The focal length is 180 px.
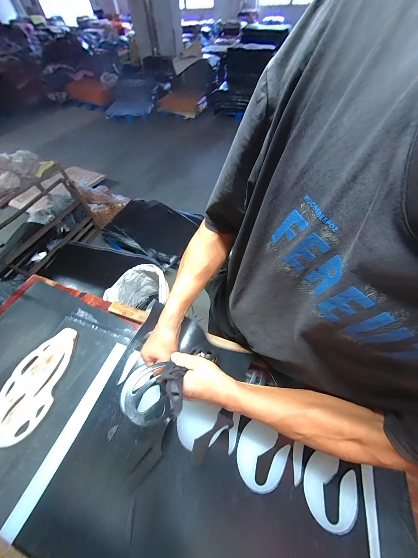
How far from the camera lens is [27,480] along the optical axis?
0.345 m

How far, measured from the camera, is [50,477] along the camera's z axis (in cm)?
33.4

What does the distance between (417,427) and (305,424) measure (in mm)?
123

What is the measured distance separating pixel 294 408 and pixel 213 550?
0.281 m

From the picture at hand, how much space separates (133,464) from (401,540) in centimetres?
48.4

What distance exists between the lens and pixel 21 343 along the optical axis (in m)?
0.508

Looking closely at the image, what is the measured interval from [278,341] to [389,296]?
18.1 cm

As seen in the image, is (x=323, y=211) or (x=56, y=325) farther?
(x=56, y=325)

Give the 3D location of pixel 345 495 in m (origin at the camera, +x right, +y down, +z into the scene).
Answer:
(0.242, 0.382, 0.313)

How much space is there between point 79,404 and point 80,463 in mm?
101

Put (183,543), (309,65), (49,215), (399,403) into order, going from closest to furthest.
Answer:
1. (309,65)
2. (399,403)
3. (183,543)
4. (49,215)

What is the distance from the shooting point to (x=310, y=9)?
0.466 feet

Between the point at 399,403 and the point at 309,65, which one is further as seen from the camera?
the point at 399,403

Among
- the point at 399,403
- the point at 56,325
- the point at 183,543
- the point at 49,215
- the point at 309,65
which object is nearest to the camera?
the point at 309,65

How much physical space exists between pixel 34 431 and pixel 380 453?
2.077 ft

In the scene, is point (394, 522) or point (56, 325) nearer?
point (394, 522)

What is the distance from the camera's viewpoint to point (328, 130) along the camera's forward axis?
15.1 centimetres

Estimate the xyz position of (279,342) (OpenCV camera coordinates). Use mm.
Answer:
(120, 108, 304)

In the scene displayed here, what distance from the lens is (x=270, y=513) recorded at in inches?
12.53

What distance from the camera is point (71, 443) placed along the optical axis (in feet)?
1.174

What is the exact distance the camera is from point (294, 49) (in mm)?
156

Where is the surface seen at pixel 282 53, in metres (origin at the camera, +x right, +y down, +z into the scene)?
(0.067, -0.204, 0.160)

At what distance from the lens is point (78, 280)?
135.1 centimetres
